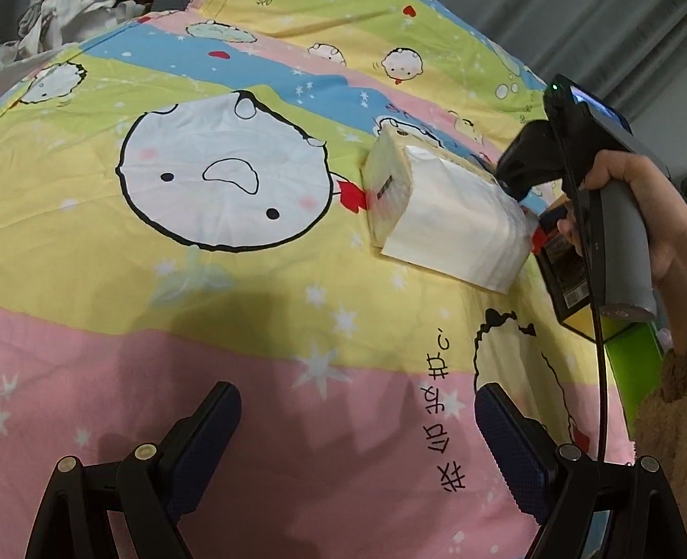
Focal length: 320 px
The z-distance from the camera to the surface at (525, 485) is 63 millimeters.
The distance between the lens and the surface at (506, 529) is 113 millimeters.
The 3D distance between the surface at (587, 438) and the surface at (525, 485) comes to 223 millimeters.
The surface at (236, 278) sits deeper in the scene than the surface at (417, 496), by 30 millimeters.
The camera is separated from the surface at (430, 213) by 175 millimeters.
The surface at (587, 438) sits 192 millimeters from the camera.
